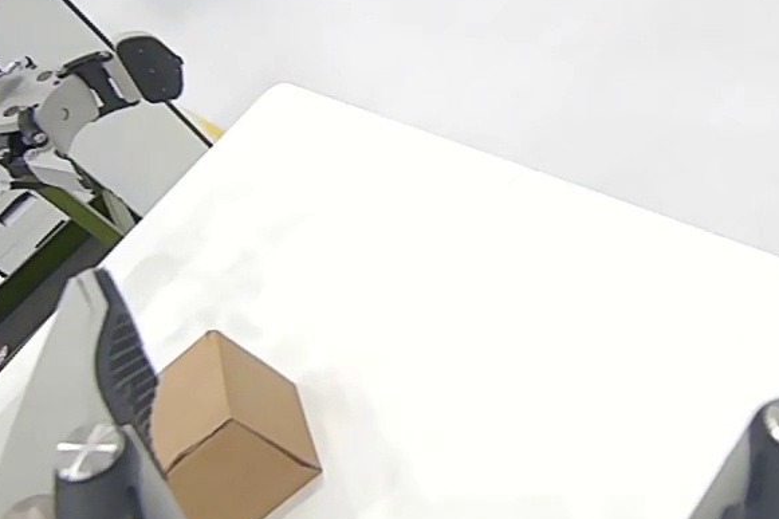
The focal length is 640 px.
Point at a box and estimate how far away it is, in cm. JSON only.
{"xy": [233, 448], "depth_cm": 35.2}
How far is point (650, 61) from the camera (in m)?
1.490
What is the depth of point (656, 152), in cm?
129.6
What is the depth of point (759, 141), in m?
1.186
